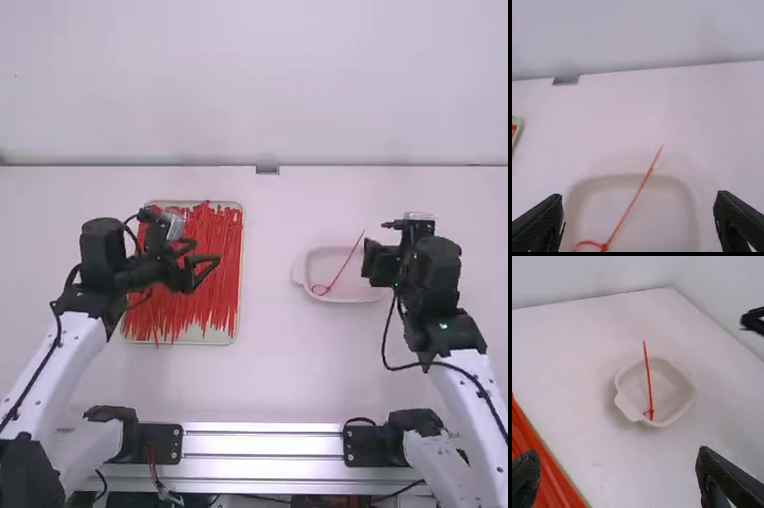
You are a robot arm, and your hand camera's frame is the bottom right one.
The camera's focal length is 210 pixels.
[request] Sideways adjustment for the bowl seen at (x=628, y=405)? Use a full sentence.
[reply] The arm's lateral step to align the jaws with the bowl seen at (x=628, y=405) is 2.0 cm to the right.
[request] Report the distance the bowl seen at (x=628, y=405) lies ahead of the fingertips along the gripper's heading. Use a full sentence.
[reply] The remaining forward travel before the fingers are even with the bowl seen at (x=628, y=405) is 23.7 cm.
